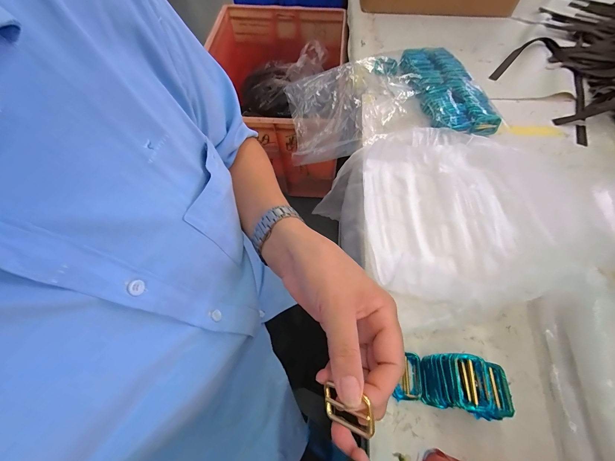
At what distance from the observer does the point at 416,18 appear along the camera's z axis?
67.1 centimetres

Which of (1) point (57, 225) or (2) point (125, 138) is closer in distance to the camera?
(1) point (57, 225)

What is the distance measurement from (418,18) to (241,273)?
0.765 metres

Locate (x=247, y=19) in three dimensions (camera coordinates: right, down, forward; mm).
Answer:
(-304, -1082, 1391)

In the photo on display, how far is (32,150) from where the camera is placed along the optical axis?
0.135 metres

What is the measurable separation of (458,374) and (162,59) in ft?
1.180

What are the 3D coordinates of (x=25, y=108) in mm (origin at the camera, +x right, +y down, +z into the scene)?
(-137, -59, 132)

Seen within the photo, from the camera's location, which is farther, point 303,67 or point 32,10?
point 303,67

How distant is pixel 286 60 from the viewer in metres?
1.537

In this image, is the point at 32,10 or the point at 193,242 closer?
the point at 32,10

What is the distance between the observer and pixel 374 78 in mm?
539

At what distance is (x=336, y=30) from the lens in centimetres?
138.2

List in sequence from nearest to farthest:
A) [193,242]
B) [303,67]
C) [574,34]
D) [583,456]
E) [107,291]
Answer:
[107,291] < [193,242] < [583,456] < [574,34] < [303,67]

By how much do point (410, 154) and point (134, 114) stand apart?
1.225 ft

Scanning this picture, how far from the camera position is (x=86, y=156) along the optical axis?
0.154 meters

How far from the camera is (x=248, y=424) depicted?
0.356m

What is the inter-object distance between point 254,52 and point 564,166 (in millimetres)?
1591

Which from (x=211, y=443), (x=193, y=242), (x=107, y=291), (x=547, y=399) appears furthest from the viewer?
(x=211, y=443)

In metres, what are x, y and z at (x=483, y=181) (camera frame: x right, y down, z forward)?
(0.256, -0.070, 0.391)

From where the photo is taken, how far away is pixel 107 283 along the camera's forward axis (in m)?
0.172

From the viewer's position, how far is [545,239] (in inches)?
14.04

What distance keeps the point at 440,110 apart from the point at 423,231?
0.772 feet

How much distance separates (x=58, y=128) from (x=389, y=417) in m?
0.354
